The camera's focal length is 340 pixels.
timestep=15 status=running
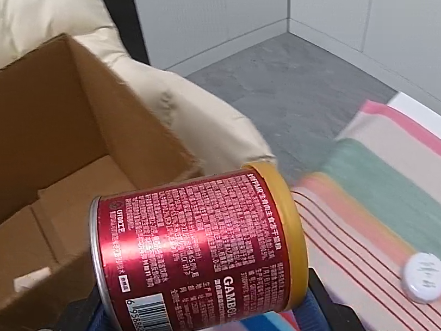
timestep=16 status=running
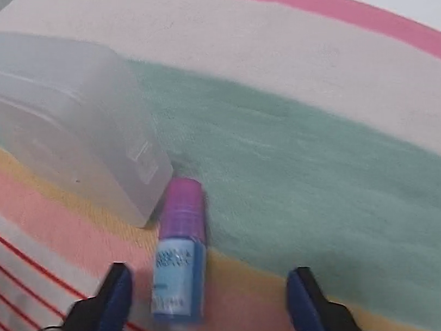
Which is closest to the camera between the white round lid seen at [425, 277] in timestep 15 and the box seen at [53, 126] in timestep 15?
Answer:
the white round lid
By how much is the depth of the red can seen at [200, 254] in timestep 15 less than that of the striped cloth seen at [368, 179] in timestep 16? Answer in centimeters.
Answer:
4.9 cm
